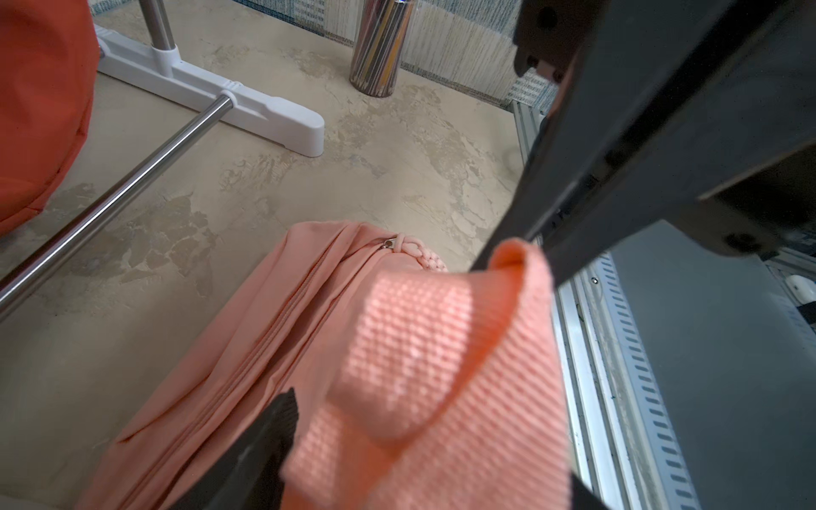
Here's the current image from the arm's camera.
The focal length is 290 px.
Tell the distance of the fingers tips to the metal rail located at (92, 216). A rough figure will do.
Answer: approximately 28 cm
